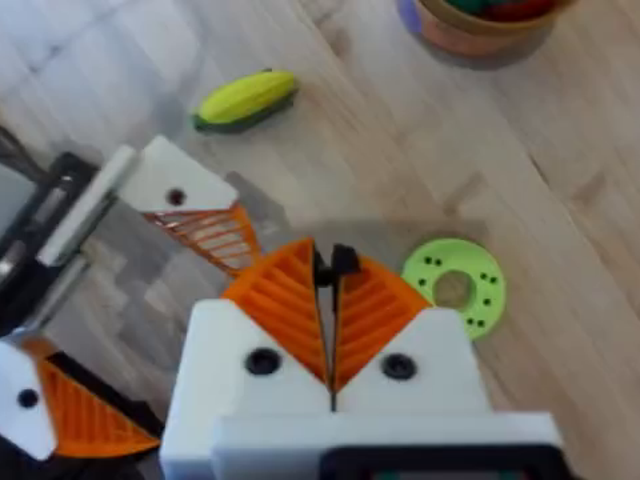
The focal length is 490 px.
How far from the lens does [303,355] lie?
0.147 m

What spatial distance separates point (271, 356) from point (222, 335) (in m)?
0.018

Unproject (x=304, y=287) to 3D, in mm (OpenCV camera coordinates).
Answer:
(-5, 17, 171)

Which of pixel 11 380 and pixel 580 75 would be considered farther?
pixel 580 75

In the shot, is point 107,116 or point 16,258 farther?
point 107,116

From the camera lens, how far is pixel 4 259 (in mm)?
234

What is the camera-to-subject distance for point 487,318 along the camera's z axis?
41.2 cm

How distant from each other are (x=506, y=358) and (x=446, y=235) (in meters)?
0.122

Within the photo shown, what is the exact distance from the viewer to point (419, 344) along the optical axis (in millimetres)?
148

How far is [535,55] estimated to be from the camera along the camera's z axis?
41.9 centimetres

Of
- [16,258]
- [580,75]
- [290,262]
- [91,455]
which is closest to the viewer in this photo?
[290,262]

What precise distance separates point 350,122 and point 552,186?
0.610ft

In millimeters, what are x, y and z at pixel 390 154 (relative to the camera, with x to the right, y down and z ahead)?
(61, -75, 425)

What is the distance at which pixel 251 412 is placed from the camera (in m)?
0.122

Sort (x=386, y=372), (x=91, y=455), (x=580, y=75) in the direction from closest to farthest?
(x=386, y=372) → (x=91, y=455) → (x=580, y=75)

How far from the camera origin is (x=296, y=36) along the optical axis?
42.0cm

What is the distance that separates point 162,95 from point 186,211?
0.685 feet

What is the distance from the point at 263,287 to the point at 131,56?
1.115ft

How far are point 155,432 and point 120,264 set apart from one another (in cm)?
20.3

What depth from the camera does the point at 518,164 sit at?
0.425m

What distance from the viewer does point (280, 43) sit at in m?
0.420

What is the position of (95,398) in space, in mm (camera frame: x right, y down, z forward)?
(-119, 83, 259)
